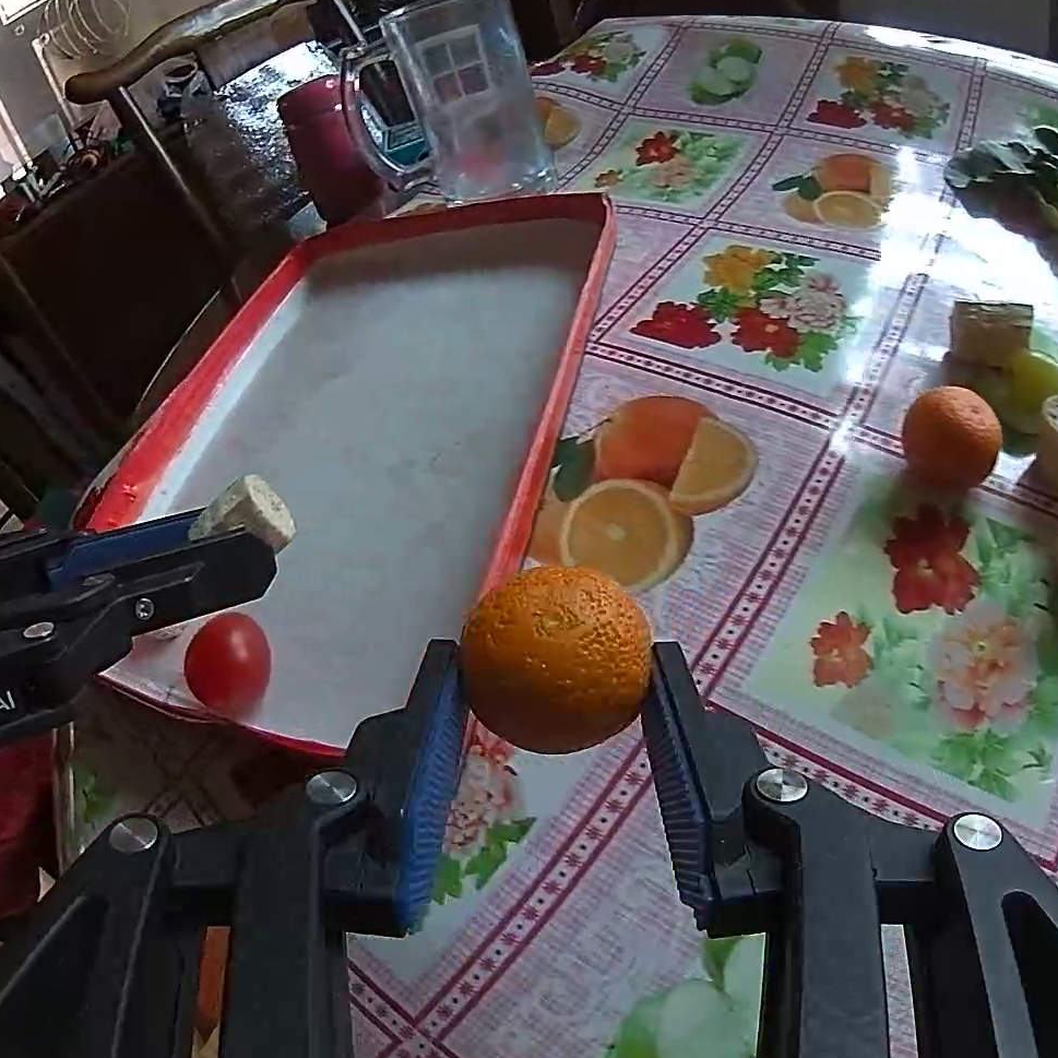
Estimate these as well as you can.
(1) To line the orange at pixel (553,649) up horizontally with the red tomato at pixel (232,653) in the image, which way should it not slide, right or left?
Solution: right
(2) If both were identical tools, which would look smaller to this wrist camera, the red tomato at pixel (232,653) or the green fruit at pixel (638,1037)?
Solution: the red tomato
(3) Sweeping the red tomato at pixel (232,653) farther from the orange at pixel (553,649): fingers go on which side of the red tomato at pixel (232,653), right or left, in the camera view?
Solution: right
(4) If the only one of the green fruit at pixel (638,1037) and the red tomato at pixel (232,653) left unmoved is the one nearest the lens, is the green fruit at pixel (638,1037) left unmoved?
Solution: yes
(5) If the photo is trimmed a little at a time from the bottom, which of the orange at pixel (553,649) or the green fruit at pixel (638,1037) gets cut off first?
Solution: the green fruit
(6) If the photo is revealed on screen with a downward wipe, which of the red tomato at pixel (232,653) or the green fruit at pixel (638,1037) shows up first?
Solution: the red tomato
